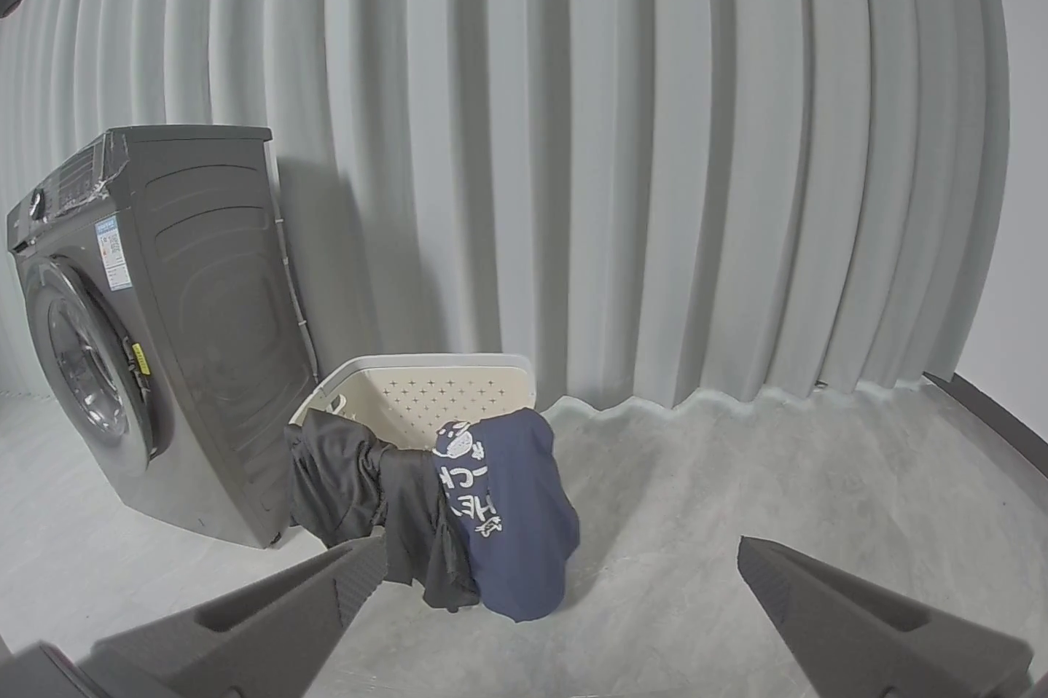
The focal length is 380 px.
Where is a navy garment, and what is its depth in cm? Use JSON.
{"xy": [495, 466], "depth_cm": 46.1}
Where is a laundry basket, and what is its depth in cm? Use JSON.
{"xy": [403, 400], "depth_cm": 73.8}
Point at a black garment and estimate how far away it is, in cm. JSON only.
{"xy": [355, 486], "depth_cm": 47.3}
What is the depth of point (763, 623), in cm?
51.9
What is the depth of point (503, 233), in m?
0.916
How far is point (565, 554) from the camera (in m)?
0.552
